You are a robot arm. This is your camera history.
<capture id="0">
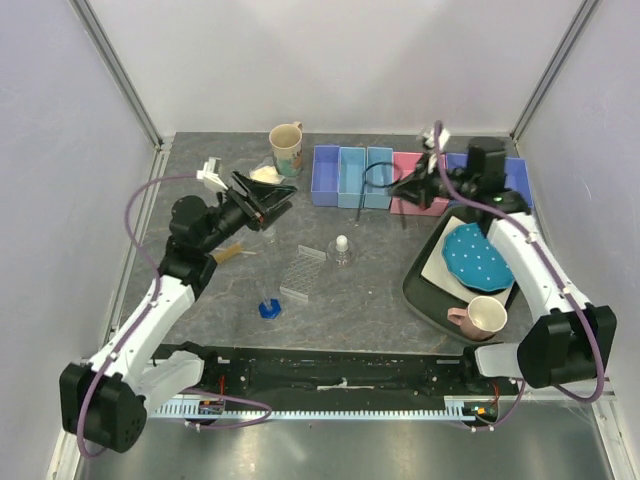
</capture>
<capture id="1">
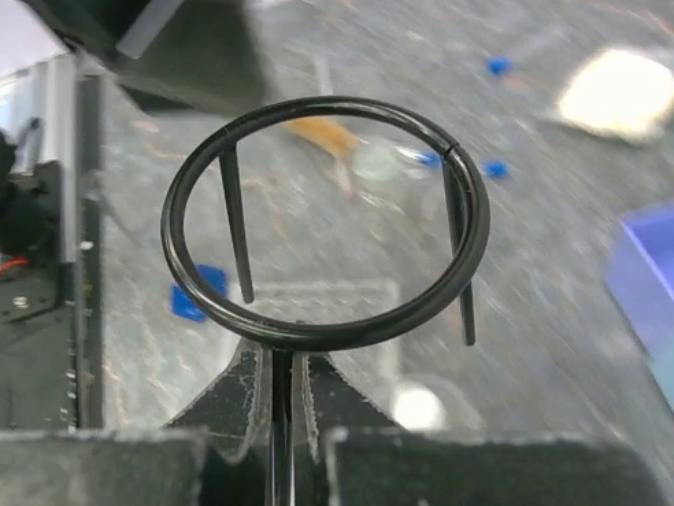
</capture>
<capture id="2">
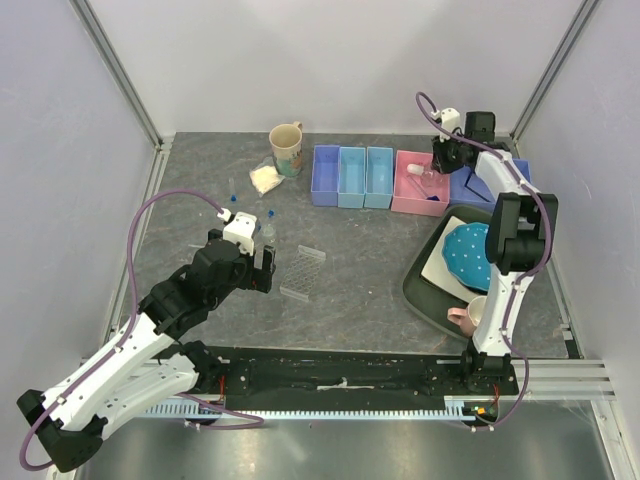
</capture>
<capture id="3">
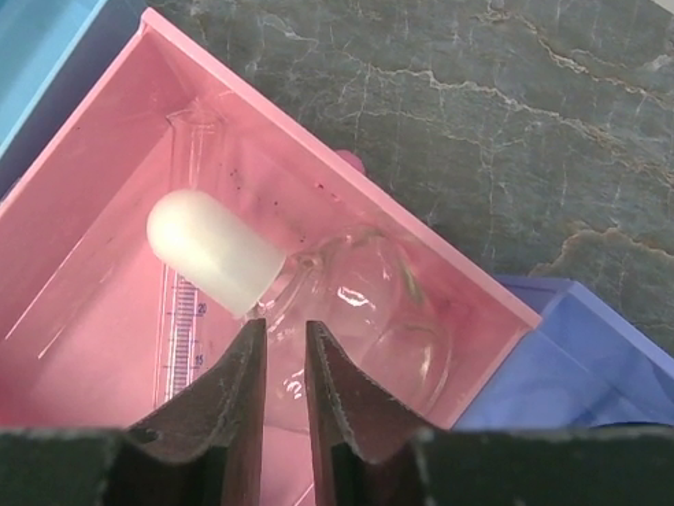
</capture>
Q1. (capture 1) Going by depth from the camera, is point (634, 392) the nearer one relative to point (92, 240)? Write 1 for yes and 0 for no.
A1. 1

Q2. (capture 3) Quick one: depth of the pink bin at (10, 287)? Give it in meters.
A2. Around 0.187 m

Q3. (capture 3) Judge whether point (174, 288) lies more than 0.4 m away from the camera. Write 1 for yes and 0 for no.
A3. 0

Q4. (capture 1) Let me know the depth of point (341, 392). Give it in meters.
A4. Around 0.093 m

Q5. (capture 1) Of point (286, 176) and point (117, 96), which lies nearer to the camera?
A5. Point (286, 176)

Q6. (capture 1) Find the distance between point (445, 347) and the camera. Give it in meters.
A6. Around 0.412 m

